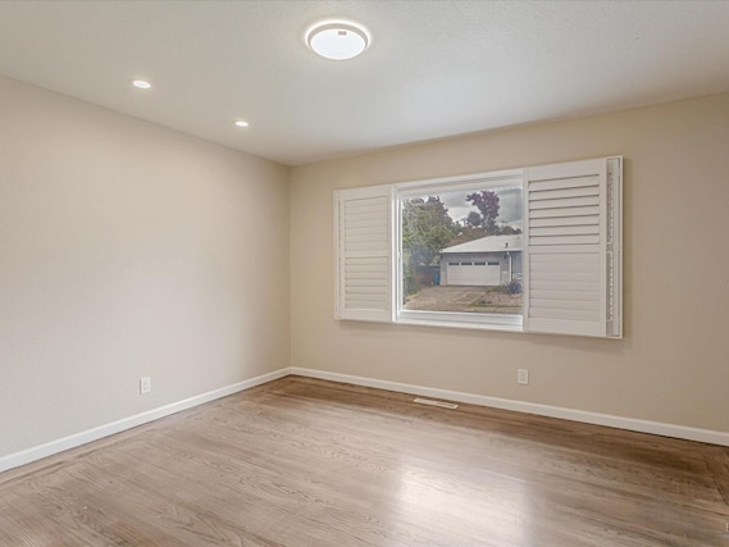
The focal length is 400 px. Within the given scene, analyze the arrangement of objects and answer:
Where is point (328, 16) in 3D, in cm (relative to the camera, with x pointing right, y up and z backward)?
(-18, 125, -195)

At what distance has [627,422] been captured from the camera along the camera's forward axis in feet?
10.3

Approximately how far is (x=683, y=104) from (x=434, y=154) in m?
1.90

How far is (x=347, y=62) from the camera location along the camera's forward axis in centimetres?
238

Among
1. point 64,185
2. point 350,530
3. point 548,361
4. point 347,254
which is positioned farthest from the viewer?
point 347,254

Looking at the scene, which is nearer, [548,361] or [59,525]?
[59,525]

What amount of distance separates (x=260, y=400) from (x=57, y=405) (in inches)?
64.1

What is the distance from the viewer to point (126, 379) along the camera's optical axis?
3.18 m

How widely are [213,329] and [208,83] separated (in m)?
2.24

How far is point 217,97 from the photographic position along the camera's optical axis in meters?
2.87

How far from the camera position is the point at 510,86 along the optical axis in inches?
107

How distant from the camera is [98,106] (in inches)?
117

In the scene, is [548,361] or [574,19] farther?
[548,361]

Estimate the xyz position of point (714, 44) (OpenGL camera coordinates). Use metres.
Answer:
(1.90, 1.24, -2.21)

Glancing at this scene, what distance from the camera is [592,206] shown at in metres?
3.17

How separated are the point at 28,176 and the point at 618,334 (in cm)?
431

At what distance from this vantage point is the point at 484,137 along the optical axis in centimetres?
368

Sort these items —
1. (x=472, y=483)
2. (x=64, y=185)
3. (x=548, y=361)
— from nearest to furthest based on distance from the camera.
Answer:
(x=472, y=483)
(x=64, y=185)
(x=548, y=361)

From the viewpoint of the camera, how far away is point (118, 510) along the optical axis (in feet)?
6.89

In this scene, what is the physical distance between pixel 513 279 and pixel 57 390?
3690mm

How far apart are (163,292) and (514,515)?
3.05 metres

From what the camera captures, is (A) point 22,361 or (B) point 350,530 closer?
(B) point 350,530

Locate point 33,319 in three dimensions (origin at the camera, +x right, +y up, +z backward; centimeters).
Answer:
(-218, -31, -263)
